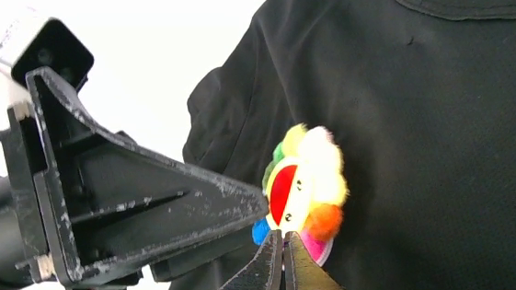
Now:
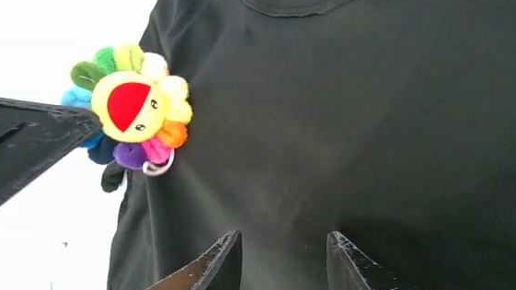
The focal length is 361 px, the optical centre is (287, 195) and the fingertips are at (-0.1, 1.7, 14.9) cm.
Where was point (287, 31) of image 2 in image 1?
[484, 41]
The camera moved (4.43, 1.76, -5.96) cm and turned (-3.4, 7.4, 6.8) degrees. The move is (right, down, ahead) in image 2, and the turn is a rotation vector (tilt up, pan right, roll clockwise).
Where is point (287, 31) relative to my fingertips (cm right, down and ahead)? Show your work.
Match in image 1: (484, 41)
Lens distortion: small
Corrected for the turn = (484, 41) rotated by (3.4, -7.4, -6.8) degrees = (412, 5)
Shift in x = 412 - 287 = 125 px
Pixels from centre = 412 - 287 = 125 px
Depth = (focal length * move right - pixels from centre * move ahead) / shift = (361 * 4.43 - 125 * (-5.96)) / 125 = (1599.23 - (-745)) / 125 = 2344.23 / 125 = 18.8 cm
Right of the camera = (x - centre x) * depth / focal length = (287 - 287) * 18.8 / 361 = 0.0 cm
Down from the camera = (y - centre y) * depth / focal length = (31 - 195) * 18.8 / 361 = -8.5 cm
Offset = (right, down, depth) - fingertips = (0.0, -8.5, 18.8) - (-0.1, 1.7, 14.9) = (0.1, -10.2, 3.9) cm
If I closed now, would that point be between the fingertips? no
